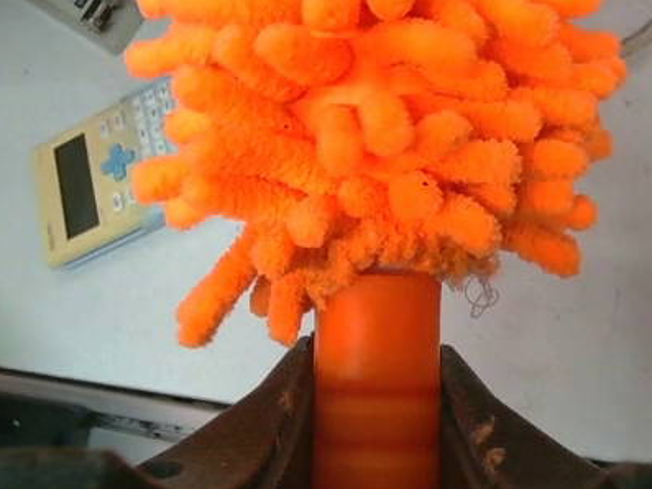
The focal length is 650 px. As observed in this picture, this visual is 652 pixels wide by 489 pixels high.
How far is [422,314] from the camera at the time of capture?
11.8cm

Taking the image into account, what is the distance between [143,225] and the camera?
35.2 centimetres

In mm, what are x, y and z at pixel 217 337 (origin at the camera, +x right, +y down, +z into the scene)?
(-53, 47, 328)

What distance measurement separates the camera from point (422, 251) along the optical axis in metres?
0.115

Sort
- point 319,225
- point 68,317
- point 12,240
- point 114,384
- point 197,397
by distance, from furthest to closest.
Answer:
1. point 12,240
2. point 68,317
3. point 114,384
4. point 197,397
5. point 319,225

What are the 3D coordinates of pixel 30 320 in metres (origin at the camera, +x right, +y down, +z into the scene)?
(-0.166, 0.044, 0.382)

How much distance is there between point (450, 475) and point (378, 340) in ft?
0.097

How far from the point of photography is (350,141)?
107 millimetres

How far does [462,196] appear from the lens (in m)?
0.113

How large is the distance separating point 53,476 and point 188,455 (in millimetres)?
49

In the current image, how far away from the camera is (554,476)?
71 millimetres

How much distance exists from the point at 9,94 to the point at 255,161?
391 mm

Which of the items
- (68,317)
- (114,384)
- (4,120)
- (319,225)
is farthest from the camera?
(4,120)

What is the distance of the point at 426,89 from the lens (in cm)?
11.2

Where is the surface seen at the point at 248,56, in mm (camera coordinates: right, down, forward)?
(-12, -30, 108)

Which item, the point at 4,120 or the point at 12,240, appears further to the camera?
the point at 4,120

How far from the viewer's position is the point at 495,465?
2.99 inches

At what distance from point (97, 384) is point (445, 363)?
27.6cm

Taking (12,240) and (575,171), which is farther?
(12,240)

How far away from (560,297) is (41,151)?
30.0 centimetres

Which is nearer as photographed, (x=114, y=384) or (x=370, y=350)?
(x=370, y=350)

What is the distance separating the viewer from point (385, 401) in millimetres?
113
